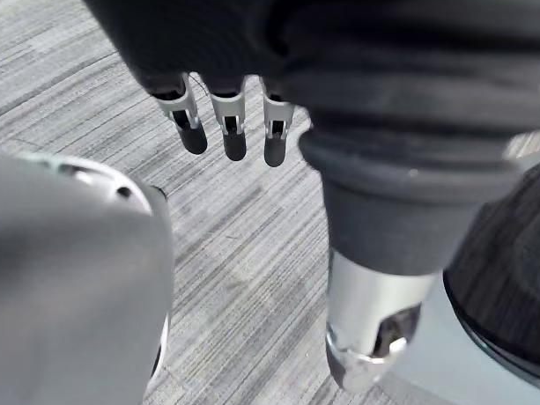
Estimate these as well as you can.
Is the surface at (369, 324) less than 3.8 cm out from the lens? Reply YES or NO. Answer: NO
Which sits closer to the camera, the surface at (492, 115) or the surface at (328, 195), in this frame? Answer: surface at (492, 115)
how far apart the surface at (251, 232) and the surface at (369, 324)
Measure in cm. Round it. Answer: 54
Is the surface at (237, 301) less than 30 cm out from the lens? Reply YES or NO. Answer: NO
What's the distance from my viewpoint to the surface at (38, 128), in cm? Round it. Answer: 54
